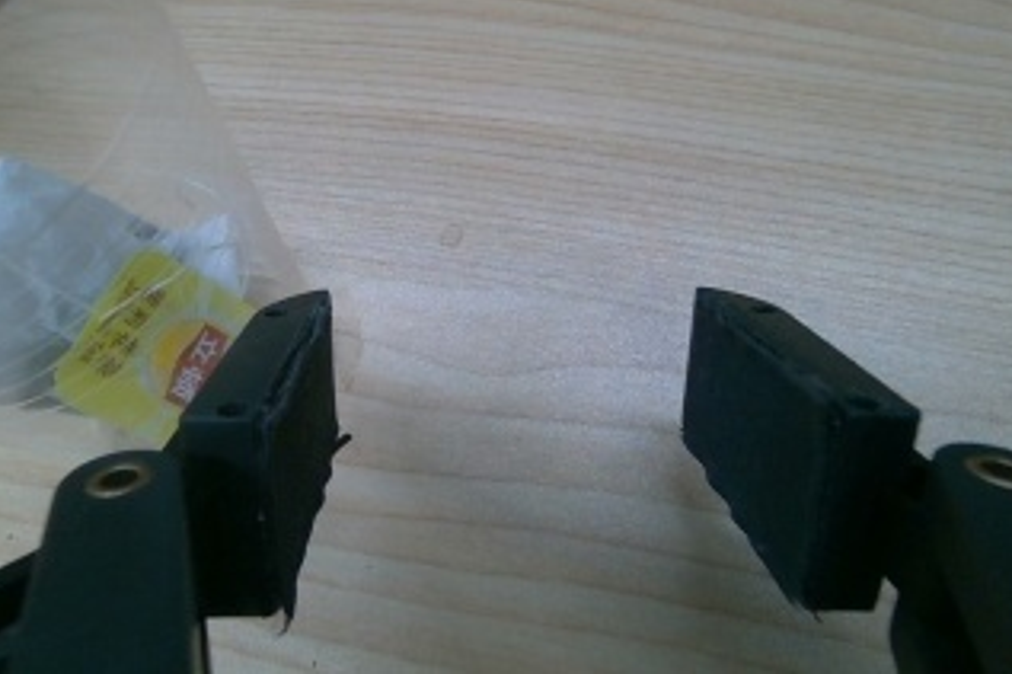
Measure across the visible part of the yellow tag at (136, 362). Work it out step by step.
Actual size ~ 2.7 cm
Edges: (99, 417), (197, 275)
Size in the image = sqrt((197 - 99)**2 + (417 - 275)**2) = 173 px
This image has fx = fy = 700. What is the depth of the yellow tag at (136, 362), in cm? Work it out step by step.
Distance = focal length * actual size / size in the image = 700 * 2.7 / 173 = 10.9 cm
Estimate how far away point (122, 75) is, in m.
0.188
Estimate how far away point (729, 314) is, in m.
0.088
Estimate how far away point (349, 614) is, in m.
0.112
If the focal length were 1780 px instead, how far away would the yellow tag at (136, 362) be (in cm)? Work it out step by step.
Distance = focal length * actual size / size in the image = 1780 * 2.7 / 173 = 27.8 cm
